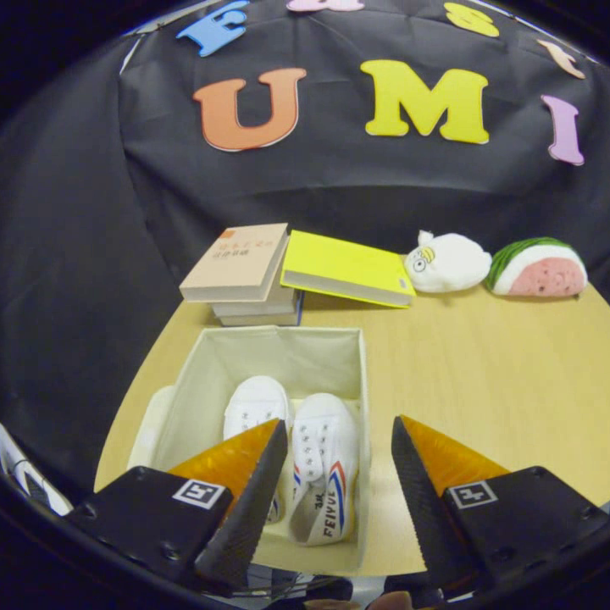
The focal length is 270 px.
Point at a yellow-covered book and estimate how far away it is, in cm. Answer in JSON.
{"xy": [338, 268], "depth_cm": 50.2}
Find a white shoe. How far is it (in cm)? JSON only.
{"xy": [258, 403], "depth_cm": 29.7}
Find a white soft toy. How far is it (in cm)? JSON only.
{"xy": [447, 265], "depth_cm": 52.0}
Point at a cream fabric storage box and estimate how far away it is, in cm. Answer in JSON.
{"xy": [312, 358], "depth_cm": 31.2}
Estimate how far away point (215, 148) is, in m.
0.575
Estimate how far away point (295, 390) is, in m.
0.358
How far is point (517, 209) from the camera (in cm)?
66.2
